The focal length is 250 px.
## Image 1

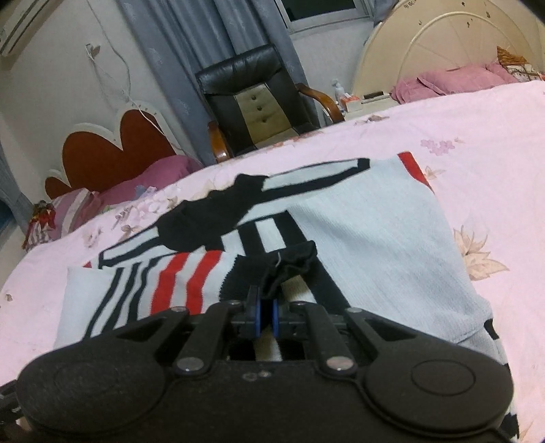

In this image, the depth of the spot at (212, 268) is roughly two hundred twenty-three millimetres.
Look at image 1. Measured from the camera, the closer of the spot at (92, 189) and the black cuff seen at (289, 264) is the black cuff seen at (289, 264).
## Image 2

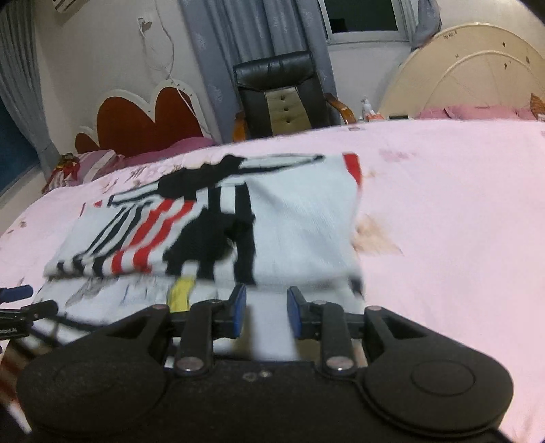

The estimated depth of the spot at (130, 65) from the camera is one thousand three hundred eighty-five millimetres.
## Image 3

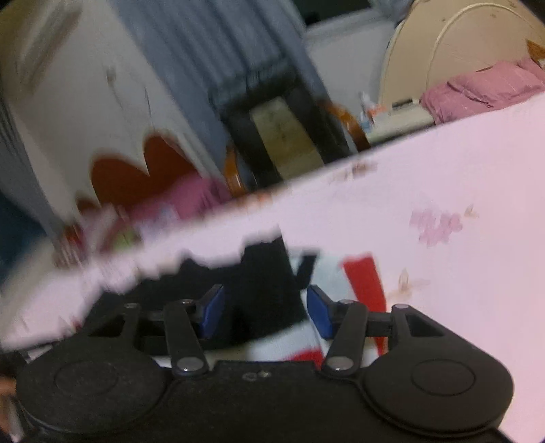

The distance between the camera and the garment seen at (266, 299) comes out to one hundred seventy millimetres.
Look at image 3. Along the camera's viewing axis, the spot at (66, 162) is one thousand six hundred eighty-two millimetres out.
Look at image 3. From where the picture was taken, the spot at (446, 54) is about eight hundred sixty-eight millimetres away.
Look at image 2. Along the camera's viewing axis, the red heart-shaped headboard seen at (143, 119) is one thousand six hundred eighteen millimetres out.
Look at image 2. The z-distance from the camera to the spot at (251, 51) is one thousand two hundred sixteen millimetres.
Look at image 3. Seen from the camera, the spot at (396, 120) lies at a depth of one thousand seventy millimetres.
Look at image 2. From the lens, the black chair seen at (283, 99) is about one thousand two hundred twenty-seven millimetres away.
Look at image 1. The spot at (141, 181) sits one thousand four hundred eighty-one millimetres from the camera.
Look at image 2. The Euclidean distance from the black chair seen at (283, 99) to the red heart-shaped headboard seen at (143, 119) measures one thousand one hundred three millimetres.
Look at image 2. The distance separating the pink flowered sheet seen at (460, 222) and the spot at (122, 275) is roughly three hundred sixty-seven millimetres.
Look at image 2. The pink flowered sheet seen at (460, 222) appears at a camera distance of one hundred ninety-three millimetres.
